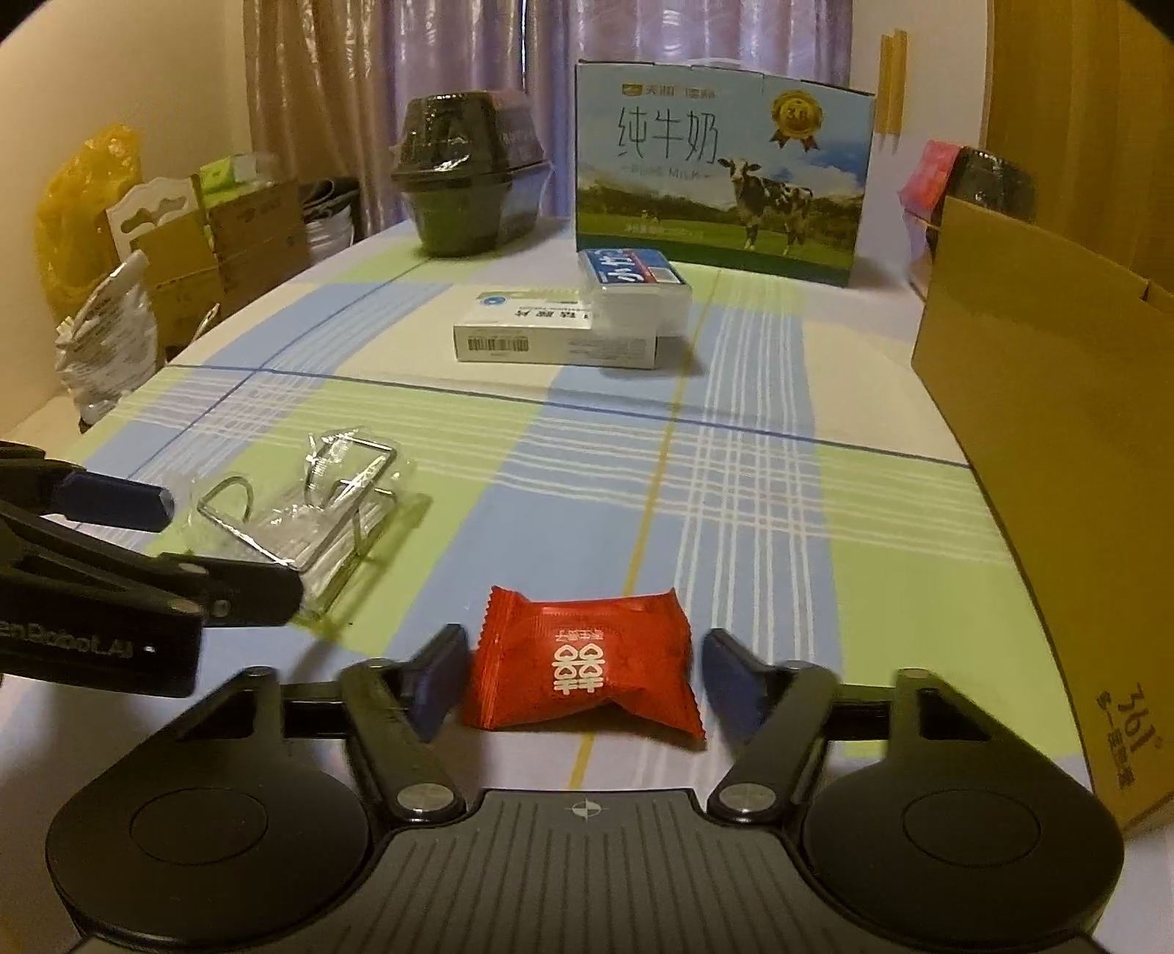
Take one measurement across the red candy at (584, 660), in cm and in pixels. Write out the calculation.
True span ~ 5.4 cm
Endpoints: (476, 655), (689, 665)
Span in the image = sqrt((689 - 476)**2 + (665 - 655)**2) = 213 px
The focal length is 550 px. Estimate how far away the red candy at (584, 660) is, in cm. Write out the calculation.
Depth = focal length * true span / span in the image = 550 * 5.4 / 213 = 13.9 cm
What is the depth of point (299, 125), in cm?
128.2
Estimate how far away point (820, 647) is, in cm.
16.9
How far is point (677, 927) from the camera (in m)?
0.04
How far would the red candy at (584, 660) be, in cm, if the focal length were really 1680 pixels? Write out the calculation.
Depth = focal length * true span / span in the image = 1680 * 5.4 / 213 = 42.6 cm
